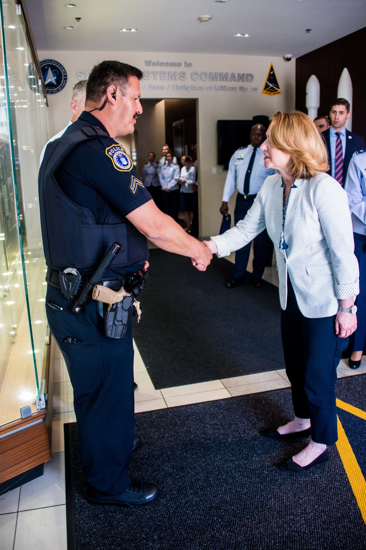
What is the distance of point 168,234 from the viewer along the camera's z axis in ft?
5.16

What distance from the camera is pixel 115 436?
1713mm

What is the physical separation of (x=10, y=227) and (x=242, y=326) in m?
2.27

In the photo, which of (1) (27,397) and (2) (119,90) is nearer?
(2) (119,90)

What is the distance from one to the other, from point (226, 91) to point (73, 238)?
7448 mm

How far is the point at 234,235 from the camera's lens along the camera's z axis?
6.97 feet

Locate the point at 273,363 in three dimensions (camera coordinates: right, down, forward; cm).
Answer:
(65, 63, 305)

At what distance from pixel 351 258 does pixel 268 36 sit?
20.6 feet

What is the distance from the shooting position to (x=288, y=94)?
8.38 metres

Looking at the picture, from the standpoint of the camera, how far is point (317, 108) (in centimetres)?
715

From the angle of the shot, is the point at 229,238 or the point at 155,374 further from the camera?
the point at 155,374

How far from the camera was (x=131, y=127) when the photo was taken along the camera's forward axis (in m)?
1.68

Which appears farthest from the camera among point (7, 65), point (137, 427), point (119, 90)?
point (137, 427)

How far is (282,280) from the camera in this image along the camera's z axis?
1.89m

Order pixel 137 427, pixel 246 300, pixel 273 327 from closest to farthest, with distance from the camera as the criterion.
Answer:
pixel 137 427, pixel 273 327, pixel 246 300

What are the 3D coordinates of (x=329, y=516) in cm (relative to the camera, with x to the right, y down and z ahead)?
(58, 96, 170)

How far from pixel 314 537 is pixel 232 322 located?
2324mm

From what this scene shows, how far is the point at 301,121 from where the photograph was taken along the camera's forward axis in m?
1.70

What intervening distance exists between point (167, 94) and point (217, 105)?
1016mm

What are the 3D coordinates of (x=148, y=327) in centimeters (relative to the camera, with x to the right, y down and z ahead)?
(-31, 47, 383)

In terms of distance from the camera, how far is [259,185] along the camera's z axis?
4.93m

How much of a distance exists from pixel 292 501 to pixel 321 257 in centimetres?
102
